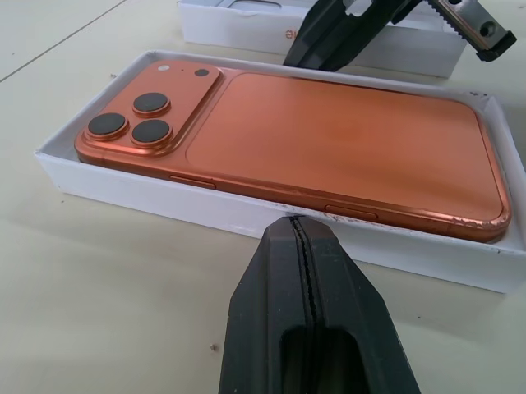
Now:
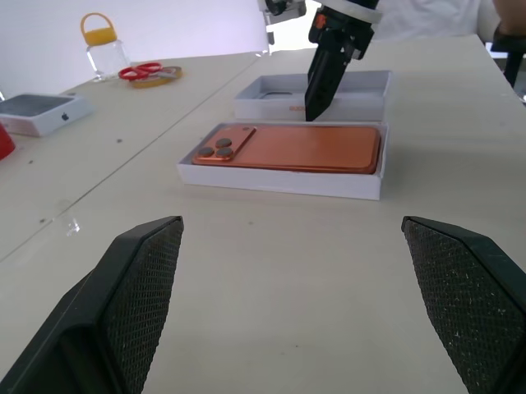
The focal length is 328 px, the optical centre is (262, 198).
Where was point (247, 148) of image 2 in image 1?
[205, 127]
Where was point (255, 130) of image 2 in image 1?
[221, 77]
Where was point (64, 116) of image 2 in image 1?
out of view
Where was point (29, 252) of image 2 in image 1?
out of view
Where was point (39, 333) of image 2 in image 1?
on the gripper
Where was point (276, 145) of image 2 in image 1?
[270, 126]
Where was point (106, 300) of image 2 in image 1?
on the gripper
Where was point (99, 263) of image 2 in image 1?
on the gripper
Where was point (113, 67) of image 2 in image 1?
out of view
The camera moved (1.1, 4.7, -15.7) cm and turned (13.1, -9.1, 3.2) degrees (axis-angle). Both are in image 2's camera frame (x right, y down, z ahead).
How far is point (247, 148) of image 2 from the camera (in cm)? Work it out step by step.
Match in image 1: (205, 127)
Lens distortion: small
Corrected for the turn = (205, 127) rotated by (-13.1, 9.1, -3.2) degrees = (257, 205)
Shift in y = 205 - 148 = 57 px
Pixels from centre = 205 - 198 = 7 px
Depth = (focal length · move down - pixels from centre · move ahead) / shift = (328 · 4.7 - 7 · (-15.7)) / 57 = (1541.6 - (-109.9)) / 57 = 1651.5 / 57 = 29.0 cm
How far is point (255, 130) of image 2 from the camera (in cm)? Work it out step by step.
Match in image 1: (221, 77)
Lens distortion: small
Corrected for the turn = (221, 77) rotated by (-13.1, 9.1, -3.2) degrees = (270, 158)
Shift in y = 158 - 130 = 28 px
Pixels from centre = 158 - 198 = -40 px
Depth = (focal length · move down - pixels from centre · move ahead) / shift = (328 · 4.7 - (-40) · (-15.7)) / 28 = (1541.6 - 628) / 28 = 913.6 / 28 = 32.6 cm
